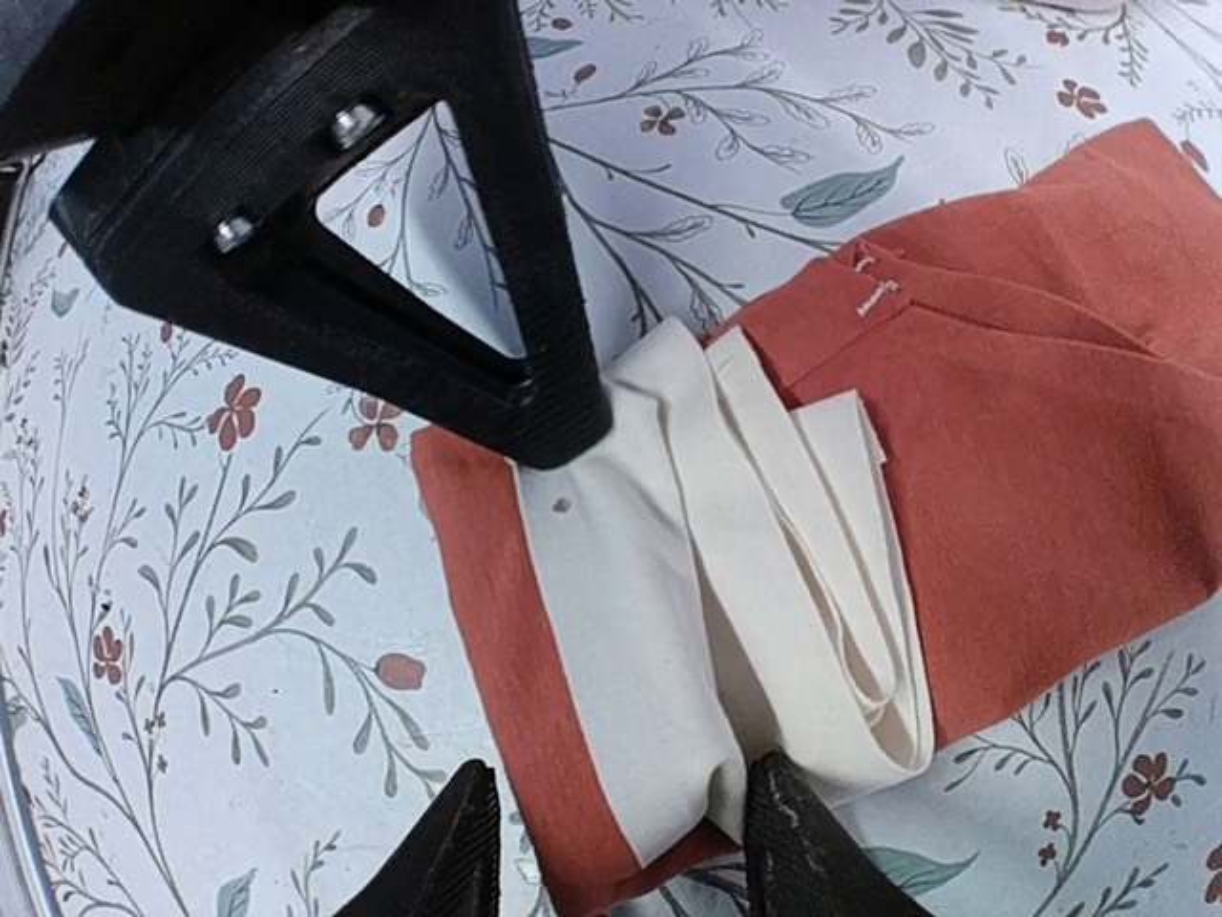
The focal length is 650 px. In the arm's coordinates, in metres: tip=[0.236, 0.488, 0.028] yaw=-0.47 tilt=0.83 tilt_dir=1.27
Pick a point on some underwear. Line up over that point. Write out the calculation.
Underwear: pixel (1020, 339)
Spot straight below the gripper: (622, 787)
Offset right in the image ≈ 0.075 m
Offset up in the image ≈ 0.069 m
Image right, in the arm's axes = (cos(yaw), sin(yaw)) = (cos(-0.47), sin(-0.47)) = (0.892, -0.453)
Image up, in the arm's axes = (-sin(yaw), cos(yaw)) = (0.453, 0.892)
Move = offset right * image right + offset up * image up = 0.075 * (0.892, -0.453) + 0.069 * (0.453, 0.892) = (0.098, 0.028) m
Target = tip + move = (0.236, 0.488) + (0.098, 0.028) = (0.334, 0.516) m
Length of the move = sqrt(0.098^2 + 0.028^2) = 0.102 m
Lined up to begin with (within 0.02 m)? 0.102 >= 0.02, so no
